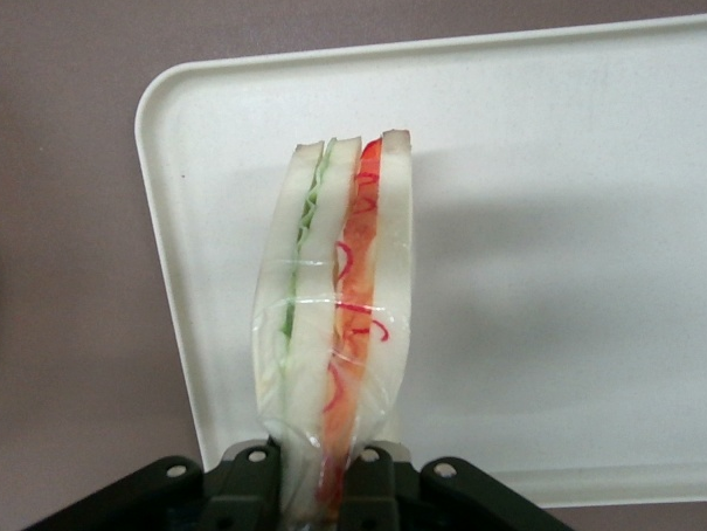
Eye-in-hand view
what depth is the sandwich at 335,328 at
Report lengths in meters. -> around 0.137 meters
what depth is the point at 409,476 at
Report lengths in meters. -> around 0.113 meters
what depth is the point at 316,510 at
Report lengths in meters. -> around 0.115 meters
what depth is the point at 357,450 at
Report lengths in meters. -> around 0.118 meters
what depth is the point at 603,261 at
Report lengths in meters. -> around 0.242 meters
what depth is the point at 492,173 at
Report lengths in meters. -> around 0.232 meters
